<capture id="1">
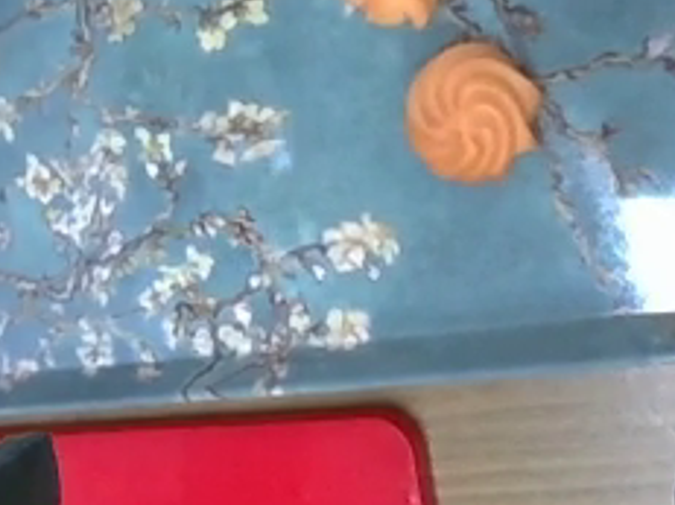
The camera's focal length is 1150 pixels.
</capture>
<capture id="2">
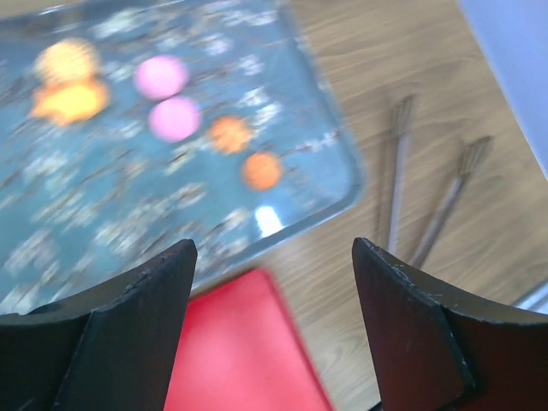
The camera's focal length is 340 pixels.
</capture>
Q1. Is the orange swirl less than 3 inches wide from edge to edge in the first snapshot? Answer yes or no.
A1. Yes

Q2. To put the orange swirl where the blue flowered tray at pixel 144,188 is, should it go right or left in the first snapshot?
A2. left

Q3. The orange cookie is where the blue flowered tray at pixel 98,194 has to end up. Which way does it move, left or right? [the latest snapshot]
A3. right

